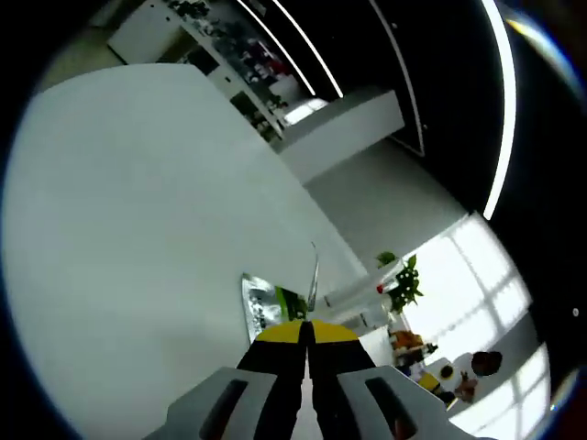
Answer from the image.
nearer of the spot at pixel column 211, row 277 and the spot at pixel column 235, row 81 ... spot at pixel column 211, row 277
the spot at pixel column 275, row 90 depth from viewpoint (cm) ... 448.2
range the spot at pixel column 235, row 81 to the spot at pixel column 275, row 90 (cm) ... 388.8
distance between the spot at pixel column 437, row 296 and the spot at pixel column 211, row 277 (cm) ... 260.6
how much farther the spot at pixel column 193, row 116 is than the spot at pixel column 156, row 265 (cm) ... 17.7
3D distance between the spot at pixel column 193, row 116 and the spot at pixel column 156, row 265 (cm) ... 33.3
